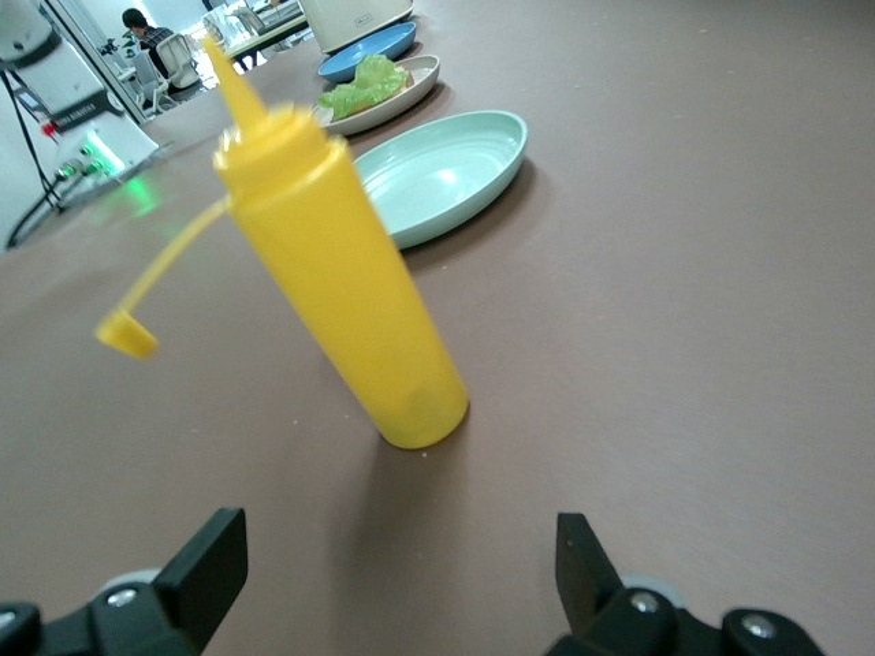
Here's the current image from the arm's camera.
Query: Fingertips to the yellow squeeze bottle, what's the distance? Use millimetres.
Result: Around 101 millimeters, I'd say.
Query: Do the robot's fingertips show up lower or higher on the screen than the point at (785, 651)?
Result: The robot's fingertips are higher in the picture.
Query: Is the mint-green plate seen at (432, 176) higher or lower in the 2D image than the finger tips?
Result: In the 2D image, the mint-green plate seen at (432, 176) appears higher than the finger tips.
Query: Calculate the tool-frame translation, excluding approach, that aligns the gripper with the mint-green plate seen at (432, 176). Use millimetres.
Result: Shift 7 millimeters to the right and 158 millimeters up.
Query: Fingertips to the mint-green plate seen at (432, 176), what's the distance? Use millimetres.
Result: Around 354 millimeters, I'd say.
